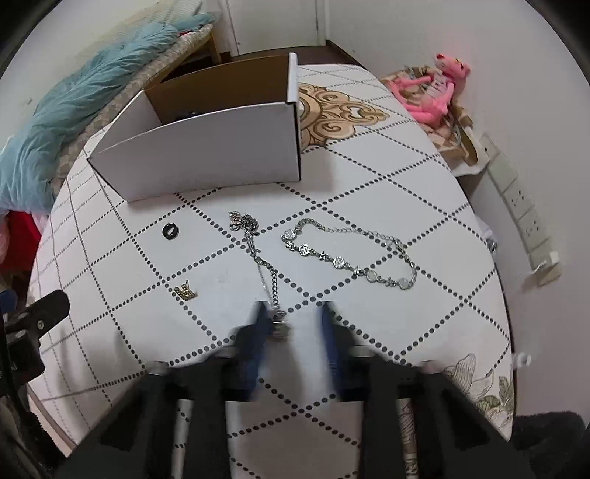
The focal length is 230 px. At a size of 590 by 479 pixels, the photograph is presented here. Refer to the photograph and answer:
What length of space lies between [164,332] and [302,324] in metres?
0.094

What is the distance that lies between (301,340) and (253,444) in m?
0.075

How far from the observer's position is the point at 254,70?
0.577 ft

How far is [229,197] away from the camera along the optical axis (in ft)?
0.572

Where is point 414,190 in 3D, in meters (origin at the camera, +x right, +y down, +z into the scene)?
(0.100, -0.050, 0.164)

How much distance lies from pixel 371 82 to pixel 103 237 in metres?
0.399

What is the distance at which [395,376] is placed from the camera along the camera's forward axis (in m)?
0.065

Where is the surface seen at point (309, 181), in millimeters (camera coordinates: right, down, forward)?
(13, -55, 174)

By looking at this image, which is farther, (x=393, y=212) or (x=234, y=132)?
(x=393, y=212)

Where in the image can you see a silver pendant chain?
(258, 254)

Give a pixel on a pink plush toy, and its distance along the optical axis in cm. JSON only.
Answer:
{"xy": [439, 88], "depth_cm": 44.5}

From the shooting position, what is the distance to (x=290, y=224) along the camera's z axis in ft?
0.519

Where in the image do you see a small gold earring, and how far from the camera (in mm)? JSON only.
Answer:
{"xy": [186, 291], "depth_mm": 143}

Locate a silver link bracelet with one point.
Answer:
(350, 258)

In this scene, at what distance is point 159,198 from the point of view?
183 millimetres

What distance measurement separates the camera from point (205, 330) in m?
0.131

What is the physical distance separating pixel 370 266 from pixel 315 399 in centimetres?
8.9

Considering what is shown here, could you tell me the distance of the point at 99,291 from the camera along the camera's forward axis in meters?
0.147

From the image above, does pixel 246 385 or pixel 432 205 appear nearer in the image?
pixel 246 385

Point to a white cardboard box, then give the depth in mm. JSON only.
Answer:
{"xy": [207, 147], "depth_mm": 138}

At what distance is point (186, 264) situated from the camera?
0.498ft

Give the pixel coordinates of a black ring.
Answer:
[170,230]
